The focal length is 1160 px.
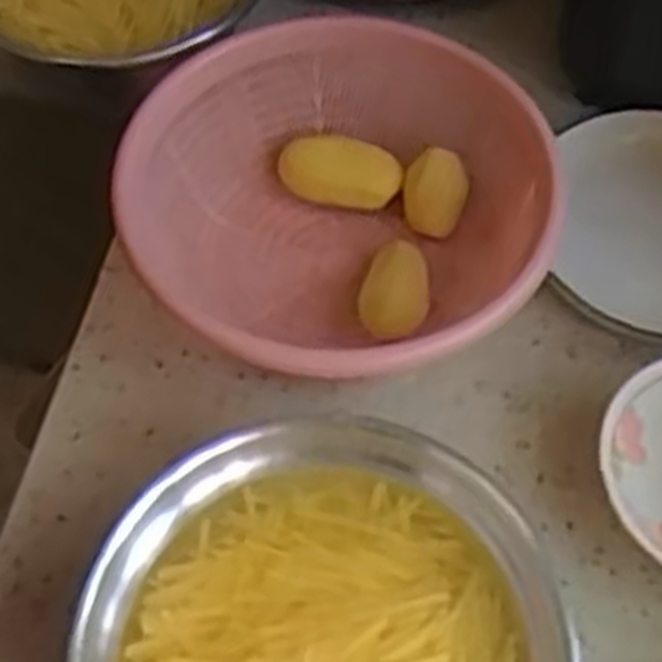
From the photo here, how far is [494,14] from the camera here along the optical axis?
3.057 feet

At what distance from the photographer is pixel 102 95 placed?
0.93m

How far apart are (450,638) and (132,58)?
1.517ft

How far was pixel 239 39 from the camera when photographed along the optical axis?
0.83 meters

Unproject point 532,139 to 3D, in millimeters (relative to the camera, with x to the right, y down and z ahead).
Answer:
(135, -128, 762)

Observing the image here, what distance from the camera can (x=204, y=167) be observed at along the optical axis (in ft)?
2.78

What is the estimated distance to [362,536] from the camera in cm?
69.0

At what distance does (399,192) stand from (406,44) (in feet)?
0.38

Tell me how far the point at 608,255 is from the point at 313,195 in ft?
0.72

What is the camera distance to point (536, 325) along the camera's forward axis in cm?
81.6

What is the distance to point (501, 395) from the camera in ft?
2.58

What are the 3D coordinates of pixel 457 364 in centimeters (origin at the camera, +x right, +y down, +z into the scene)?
(8.6, 2.1, 80.1)

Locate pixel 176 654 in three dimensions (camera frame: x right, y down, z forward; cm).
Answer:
(-8.2, 16.8, 65.2)

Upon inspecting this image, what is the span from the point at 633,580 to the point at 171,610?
0.909 ft

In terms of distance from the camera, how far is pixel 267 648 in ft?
2.14

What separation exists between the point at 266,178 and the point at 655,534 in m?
0.37

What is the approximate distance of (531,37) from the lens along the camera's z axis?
36.43 inches

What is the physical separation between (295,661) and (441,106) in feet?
1.25
